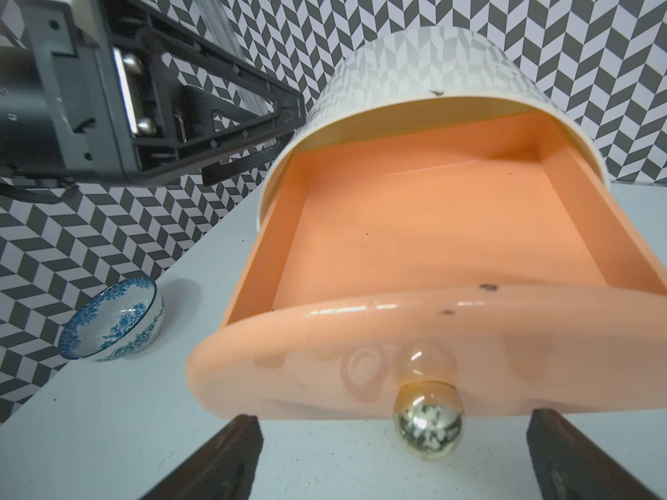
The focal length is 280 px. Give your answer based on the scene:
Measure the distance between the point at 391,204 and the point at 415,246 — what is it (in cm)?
3.9

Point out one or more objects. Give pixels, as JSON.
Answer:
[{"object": "knob", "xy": [427, 426]}]

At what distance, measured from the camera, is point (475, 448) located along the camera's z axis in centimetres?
22.9

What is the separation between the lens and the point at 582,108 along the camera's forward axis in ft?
1.219

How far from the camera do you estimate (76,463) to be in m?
0.344

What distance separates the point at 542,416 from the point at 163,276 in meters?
0.584

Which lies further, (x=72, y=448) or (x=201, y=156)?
(x=72, y=448)

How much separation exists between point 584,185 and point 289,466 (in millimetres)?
310

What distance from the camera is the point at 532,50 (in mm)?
365

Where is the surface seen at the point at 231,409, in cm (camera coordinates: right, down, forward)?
(-3.7, 5.7, 11.0)

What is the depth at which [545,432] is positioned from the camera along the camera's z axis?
0.234 feet

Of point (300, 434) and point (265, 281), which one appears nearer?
point (265, 281)

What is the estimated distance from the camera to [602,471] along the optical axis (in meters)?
0.054

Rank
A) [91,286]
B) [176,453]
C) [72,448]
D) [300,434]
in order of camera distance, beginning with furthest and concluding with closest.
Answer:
[91,286] > [72,448] > [176,453] > [300,434]

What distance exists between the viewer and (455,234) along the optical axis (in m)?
0.150

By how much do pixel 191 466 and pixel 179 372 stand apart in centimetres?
36.5

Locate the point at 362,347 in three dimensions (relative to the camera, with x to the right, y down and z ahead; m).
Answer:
(0.007, 0.021, 0.064)

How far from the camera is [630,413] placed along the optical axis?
209mm
